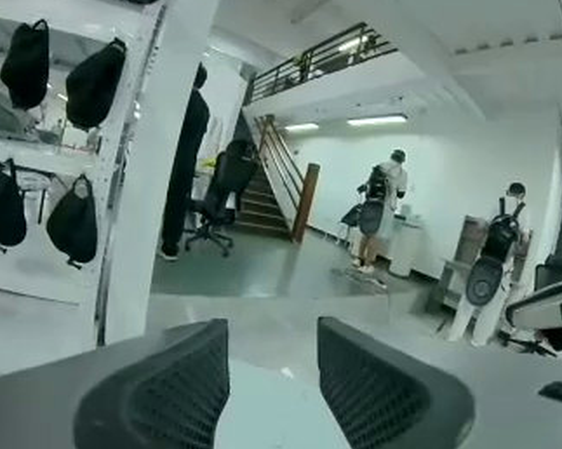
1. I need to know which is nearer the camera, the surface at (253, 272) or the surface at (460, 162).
the surface at (253, 272)
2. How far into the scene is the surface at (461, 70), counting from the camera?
2.10 m
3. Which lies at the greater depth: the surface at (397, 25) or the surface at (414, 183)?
the surface at (414, 183)
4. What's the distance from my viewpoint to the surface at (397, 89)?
3.02 m
